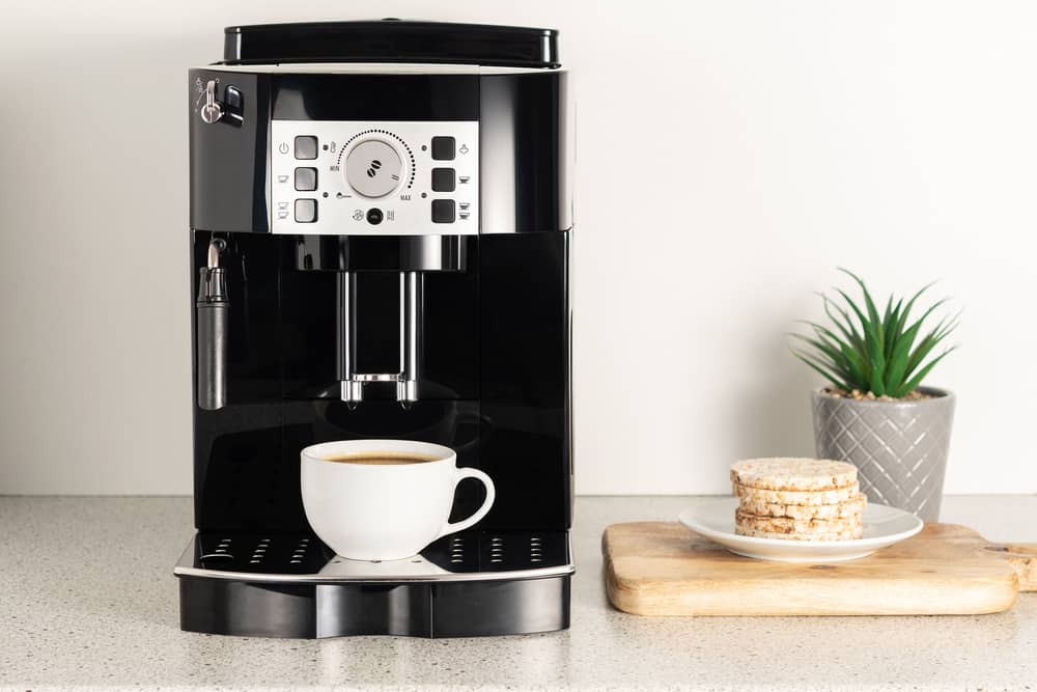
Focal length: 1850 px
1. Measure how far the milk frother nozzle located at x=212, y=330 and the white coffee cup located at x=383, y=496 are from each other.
0.142 m
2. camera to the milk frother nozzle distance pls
1.099 m
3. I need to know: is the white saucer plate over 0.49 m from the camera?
yes
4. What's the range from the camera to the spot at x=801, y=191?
1.443 m
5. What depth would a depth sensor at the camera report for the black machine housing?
1.093 m
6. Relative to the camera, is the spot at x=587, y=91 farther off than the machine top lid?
yes
